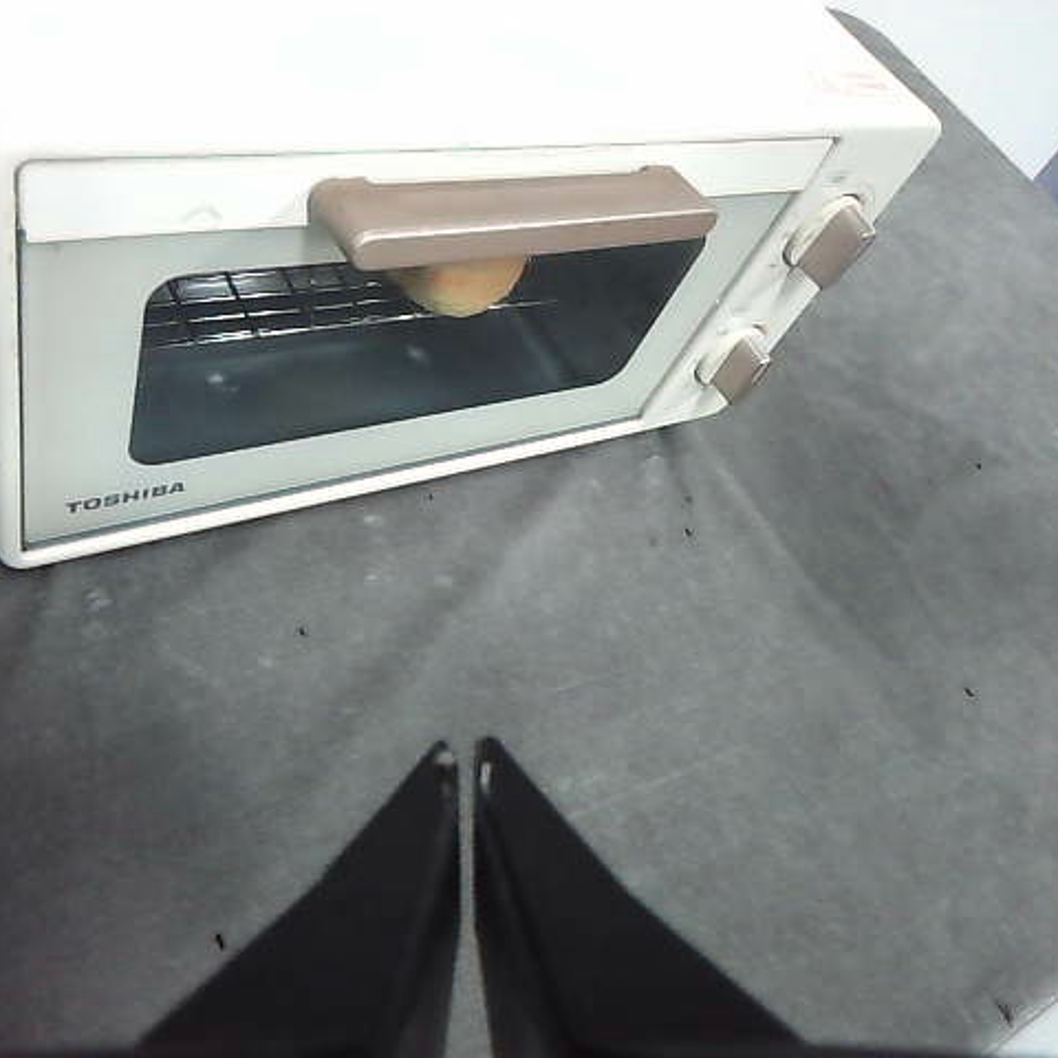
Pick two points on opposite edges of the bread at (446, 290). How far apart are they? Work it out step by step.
True size ≈ 4.2 cm
Edge pixels: (406, 295), (516, 283)
Apparent size = √((516 − 406)² + (295 − 283)²) = 111 px
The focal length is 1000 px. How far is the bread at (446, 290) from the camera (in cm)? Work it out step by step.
Distance = focal length × true size ÷ apparent size = 1000 × 4.2 ÷ 111 = 37.8 cm
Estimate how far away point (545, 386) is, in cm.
45.6
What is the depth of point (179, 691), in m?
0.380
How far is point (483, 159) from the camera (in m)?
0.296
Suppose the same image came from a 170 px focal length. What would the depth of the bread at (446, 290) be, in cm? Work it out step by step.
Distance = focal length × true size ÷ apparent size = 170 × 4.2 ÷ 111 = 6.4 cm
